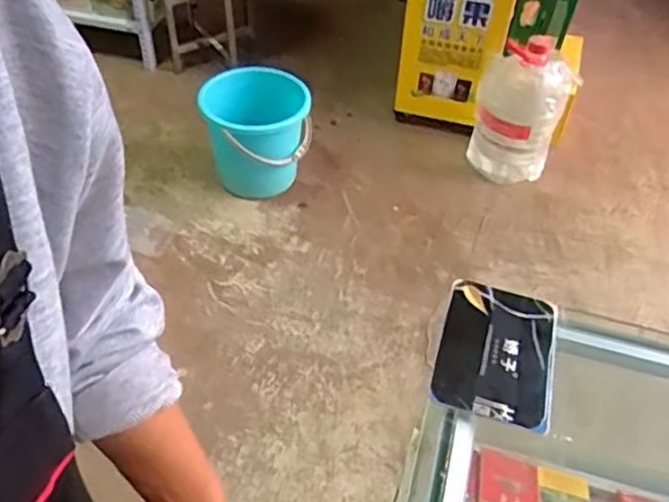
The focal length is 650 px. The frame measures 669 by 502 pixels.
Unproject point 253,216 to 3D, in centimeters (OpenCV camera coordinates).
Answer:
(-24.1, -10.2, 192.5)

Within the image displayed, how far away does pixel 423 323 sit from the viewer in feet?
5.538

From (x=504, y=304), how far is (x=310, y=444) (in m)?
0.944

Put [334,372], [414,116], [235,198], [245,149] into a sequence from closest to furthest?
1. [334,372]
2. [245,149]
3. [235,198]
4. [414,116]

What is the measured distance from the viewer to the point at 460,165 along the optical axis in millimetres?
2178

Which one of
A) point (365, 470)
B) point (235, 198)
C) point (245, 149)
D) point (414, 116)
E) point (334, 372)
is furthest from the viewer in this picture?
point (414, 116)

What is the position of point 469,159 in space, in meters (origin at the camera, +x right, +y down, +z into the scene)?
(0.449, -0.303, 2.177)

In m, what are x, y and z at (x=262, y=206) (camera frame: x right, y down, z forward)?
(-0.216, -0.133, 1.942)

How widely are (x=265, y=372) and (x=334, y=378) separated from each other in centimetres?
16.7

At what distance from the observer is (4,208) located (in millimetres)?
233

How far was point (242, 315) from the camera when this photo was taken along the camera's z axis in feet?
5.569

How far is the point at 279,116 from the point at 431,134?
62.6cm

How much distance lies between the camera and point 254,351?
1.619 metres

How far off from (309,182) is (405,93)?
46.0 cm

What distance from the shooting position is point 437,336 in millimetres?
1652

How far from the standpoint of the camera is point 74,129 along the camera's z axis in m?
0.263

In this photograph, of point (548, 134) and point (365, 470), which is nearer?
point (365, 470)

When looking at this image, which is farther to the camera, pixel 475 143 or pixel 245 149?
pixel 475 143

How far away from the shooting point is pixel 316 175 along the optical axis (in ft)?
6.718

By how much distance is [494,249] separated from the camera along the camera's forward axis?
75.34 inches

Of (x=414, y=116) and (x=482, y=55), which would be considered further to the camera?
(x=414, y=116)

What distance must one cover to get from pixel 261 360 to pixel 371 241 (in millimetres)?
531

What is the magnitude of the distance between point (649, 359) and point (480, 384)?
166mm
